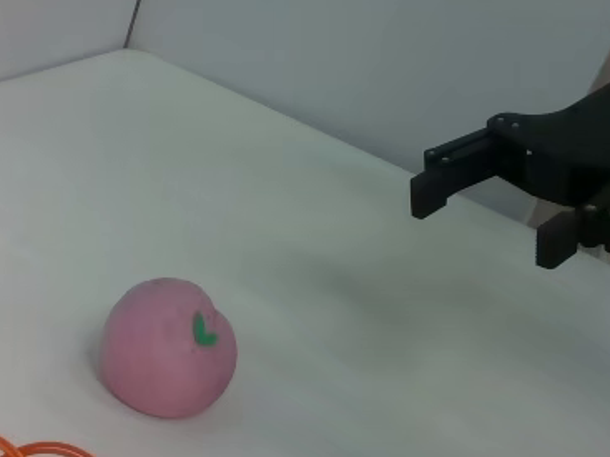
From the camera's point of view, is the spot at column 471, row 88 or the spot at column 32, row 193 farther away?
the spot at column 471, row 88
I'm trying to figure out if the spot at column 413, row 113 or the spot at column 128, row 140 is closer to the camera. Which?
the spot at column 128, row 140
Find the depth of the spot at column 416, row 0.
about 81.5 cm
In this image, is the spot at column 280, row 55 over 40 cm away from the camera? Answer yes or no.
yes
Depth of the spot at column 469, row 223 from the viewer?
about 79.8 cm
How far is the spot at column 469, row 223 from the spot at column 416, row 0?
about 18.2 cm
